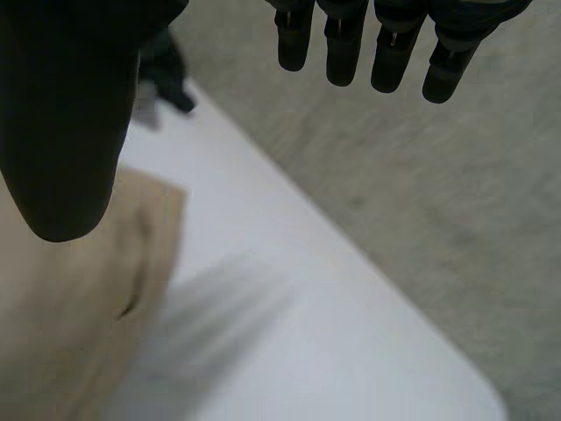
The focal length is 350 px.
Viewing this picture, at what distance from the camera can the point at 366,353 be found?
462 mm

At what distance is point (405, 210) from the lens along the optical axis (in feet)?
2.164

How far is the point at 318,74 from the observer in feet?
2.256

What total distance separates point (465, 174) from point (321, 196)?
0.273 meters

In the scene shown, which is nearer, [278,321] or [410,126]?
[278,321]

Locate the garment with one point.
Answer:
(62, 333)

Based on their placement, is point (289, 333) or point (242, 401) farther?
point (289, 333)

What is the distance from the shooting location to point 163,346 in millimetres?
289

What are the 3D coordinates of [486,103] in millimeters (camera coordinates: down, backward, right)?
(-173, -571, 349)

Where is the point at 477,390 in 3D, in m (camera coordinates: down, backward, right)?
(0.316, -0.590, 0.345)

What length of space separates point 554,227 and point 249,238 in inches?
19.61

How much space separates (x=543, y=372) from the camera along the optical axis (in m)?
0.602

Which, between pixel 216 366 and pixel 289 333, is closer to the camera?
pixel 216 366

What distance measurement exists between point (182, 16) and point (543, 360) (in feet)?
3.323

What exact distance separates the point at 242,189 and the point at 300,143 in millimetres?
215

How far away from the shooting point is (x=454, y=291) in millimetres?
645

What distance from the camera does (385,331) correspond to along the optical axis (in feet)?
1.748

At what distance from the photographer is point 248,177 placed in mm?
629
